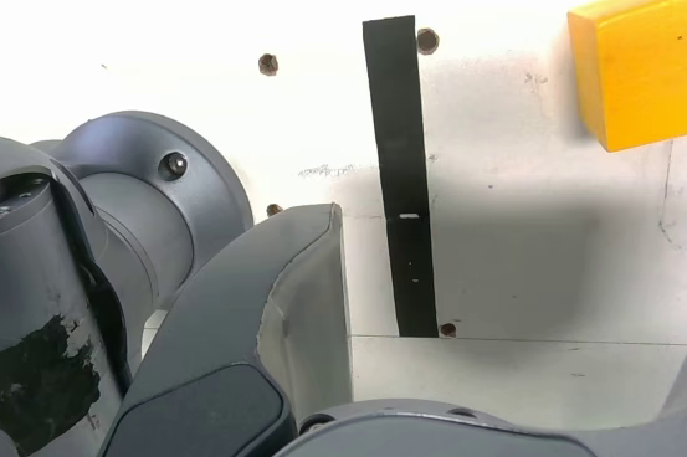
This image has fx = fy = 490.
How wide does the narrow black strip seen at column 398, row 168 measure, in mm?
20 millimeters
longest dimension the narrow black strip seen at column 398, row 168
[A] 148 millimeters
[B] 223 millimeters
A
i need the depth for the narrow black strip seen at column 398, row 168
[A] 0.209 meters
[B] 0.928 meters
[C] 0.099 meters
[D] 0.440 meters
A
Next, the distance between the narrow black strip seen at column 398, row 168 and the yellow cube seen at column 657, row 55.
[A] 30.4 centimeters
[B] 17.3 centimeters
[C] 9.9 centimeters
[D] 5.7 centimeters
C
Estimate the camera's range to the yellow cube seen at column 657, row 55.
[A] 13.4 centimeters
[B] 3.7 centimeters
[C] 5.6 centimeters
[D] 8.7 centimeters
A
